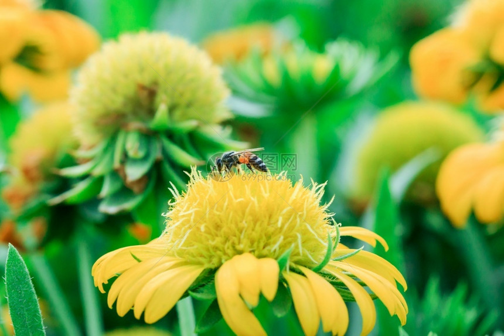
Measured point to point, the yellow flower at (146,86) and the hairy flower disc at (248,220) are 0.041 meters apart.
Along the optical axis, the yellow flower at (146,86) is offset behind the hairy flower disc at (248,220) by 0.029 meters.
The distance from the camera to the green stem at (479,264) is 0.196 meters.
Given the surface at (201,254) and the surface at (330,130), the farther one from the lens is the surface at (330,130).
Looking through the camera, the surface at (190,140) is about 0.165 meters away.
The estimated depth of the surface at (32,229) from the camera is 0.189 meters.
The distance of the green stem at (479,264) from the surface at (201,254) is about 0.087 meters.
